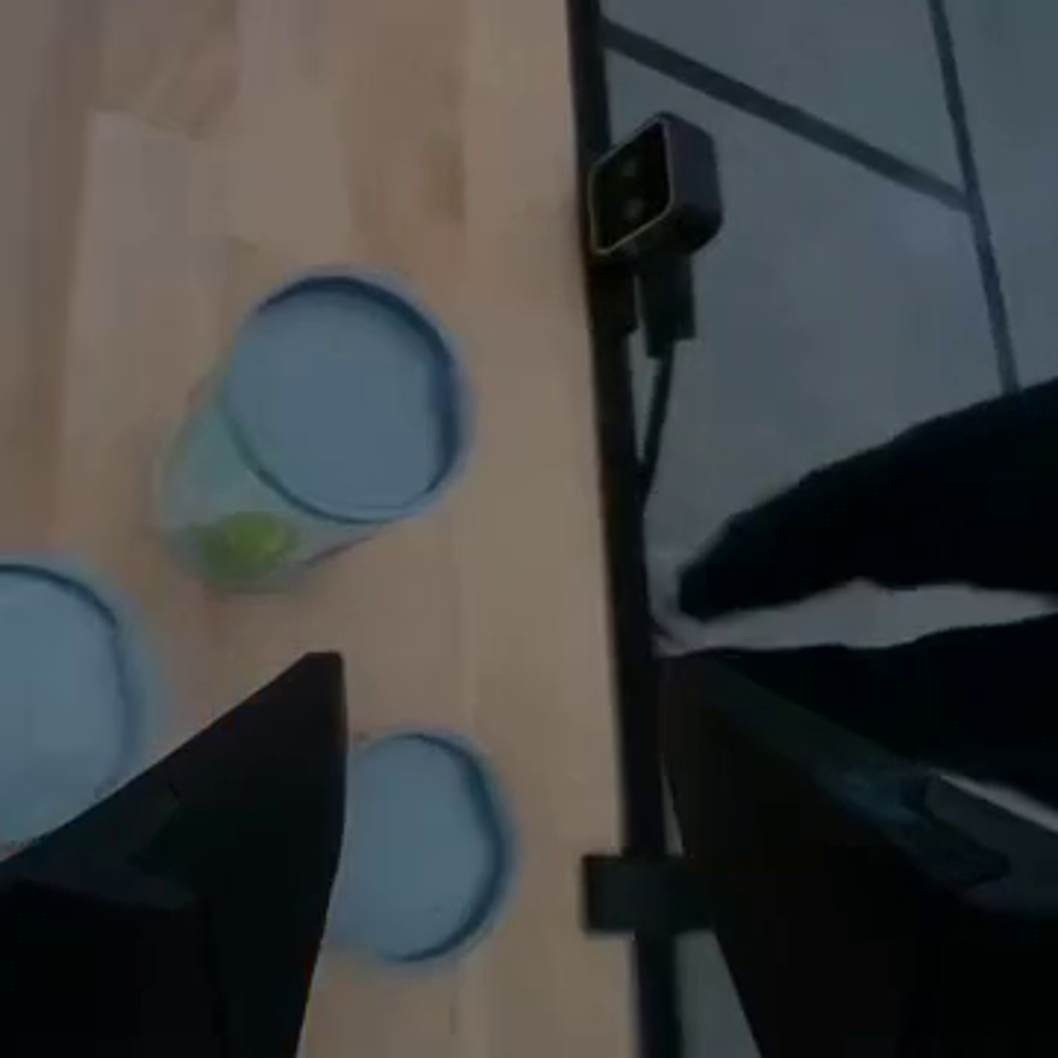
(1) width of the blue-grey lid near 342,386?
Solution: 6.2 cm
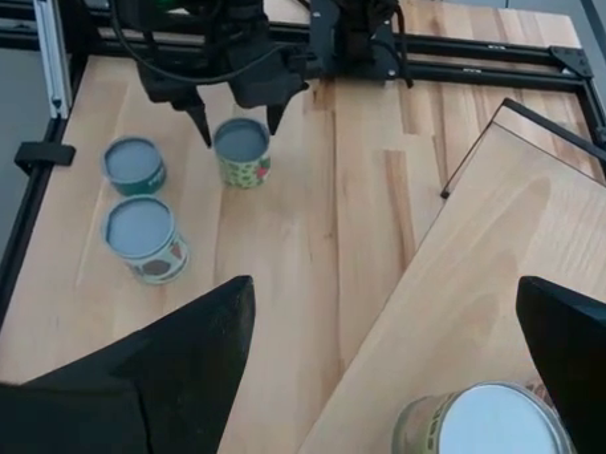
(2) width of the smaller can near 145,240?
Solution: 5.8 cm
